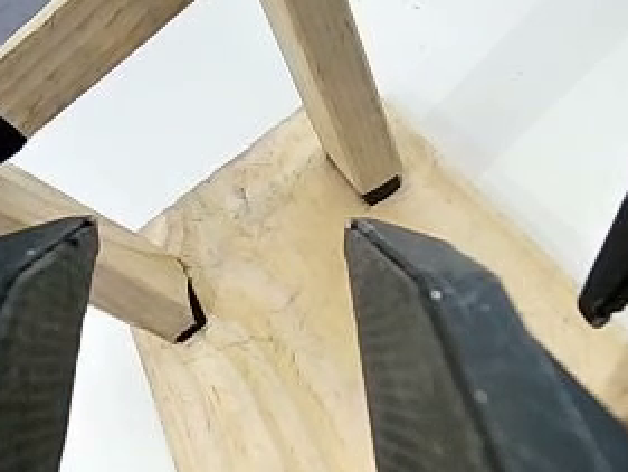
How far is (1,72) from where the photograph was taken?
0.577 feet

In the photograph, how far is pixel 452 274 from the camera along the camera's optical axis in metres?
0.076

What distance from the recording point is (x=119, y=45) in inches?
7.37

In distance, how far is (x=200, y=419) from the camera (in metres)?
0.249

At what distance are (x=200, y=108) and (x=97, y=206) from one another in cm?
7.6

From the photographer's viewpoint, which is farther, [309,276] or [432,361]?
[309,276]

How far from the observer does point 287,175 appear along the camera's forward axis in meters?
0.294

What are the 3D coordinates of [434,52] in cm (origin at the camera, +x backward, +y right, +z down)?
(-30.3, 5.3, -8.1)

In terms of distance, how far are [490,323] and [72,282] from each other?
0.176ft

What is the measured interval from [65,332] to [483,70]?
238mm

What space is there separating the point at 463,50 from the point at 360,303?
0.230m

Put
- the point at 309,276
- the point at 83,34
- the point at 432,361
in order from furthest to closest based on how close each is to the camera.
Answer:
the point at 309,276
the point at 83,34
the point at 432,361

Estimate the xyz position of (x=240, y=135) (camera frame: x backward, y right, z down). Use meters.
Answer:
(-0.328, -0.036, -0.050)

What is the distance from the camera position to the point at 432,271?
76 mm

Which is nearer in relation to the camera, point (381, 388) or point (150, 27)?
point (381, 388)

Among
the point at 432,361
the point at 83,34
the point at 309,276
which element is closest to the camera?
the point at 432,361

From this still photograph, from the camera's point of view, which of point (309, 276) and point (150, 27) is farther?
point (309, 276)

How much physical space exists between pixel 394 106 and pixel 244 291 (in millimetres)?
104

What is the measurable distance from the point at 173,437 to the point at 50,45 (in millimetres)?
148

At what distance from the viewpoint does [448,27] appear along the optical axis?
0.307 m

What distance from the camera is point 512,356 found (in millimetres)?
66

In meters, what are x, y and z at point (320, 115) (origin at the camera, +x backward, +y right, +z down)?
(-0.239, 0.002, -0.043)

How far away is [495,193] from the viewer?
0.255 meters
